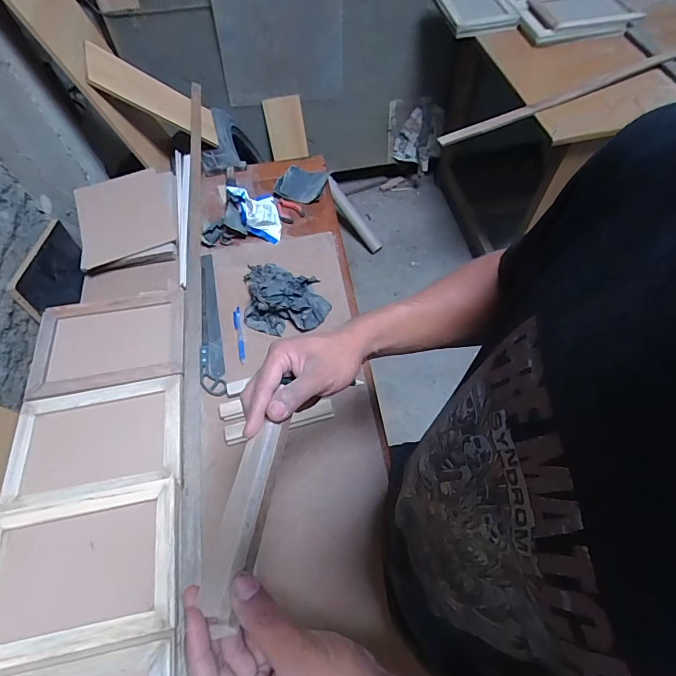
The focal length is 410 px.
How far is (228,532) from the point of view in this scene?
30.4 cm

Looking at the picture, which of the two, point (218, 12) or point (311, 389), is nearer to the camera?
point (311, 389)

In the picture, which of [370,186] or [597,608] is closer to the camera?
[597,608]

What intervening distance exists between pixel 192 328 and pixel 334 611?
575 mm

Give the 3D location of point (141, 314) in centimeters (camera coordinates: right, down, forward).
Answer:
(-42.2, -5.1, 87.8)

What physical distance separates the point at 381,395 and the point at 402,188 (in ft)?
3.965

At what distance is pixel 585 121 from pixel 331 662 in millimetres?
1373

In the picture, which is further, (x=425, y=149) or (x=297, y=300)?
(x=425, y=149)

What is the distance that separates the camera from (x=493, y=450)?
30.7cm

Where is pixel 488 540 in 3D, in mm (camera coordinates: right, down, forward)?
(113, 152, 307)

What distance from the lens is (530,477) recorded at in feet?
0.885

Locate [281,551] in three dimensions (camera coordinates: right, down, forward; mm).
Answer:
(-89, 335, 641)

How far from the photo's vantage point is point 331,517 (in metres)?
0.671

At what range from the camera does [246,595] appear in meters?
0.262

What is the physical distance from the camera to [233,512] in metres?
0.316

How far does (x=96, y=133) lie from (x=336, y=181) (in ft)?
3.406

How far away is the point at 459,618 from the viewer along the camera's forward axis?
361 millimetres

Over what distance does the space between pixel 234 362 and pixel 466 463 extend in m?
0.580

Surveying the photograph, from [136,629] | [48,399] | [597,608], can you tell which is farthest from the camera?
[48,399]

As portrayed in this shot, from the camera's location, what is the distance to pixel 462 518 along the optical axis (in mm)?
337

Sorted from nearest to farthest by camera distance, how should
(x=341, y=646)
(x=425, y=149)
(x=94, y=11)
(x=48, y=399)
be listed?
(x=341, y=646) → (x=48, y=399) → (x=94, y=11) → (x=425, y=149)

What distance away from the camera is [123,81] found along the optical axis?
3.592 ft

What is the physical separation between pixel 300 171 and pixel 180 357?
600 millimetres
